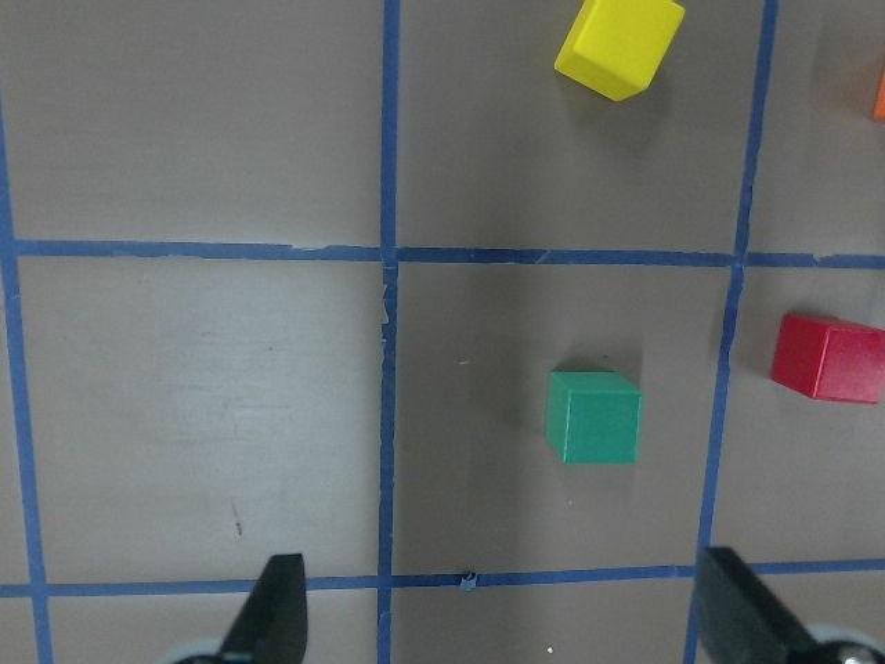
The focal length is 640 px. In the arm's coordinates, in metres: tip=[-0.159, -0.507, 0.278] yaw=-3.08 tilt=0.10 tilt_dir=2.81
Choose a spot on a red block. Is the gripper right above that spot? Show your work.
Red block: at (827, 358)
Going straight down, the gripper lands at: (430, 357)
Gap right in the image ≈ 0.254 m
Gap up in the image ≈ -0.002 m
Image right, in the arm's axes = (cos(yaw), sin(yaw)) = (cos(-3.08), sin(-3.08)) = (-0.998, -0.062)
Image up, in the arm's axes = (-sin(yaw), cos(yaw)) = (0.062, -0.998)
Move = gap right × image right + gap up × image up = 0.254 × (-0.998, -0.062) + (-0.002) × (0.062, -0.998) = (-0.254, -0.014) m
New position = tip + move = (-0.159, -0.507) + (-0.254, -0.014) = (-0.413, -0.521) m
Distance to move = √((-0.254)² + (-0.014)²) = 0.254 m
Lined up (within 0.02 m)? 0.254 ≥ 0.02, so no
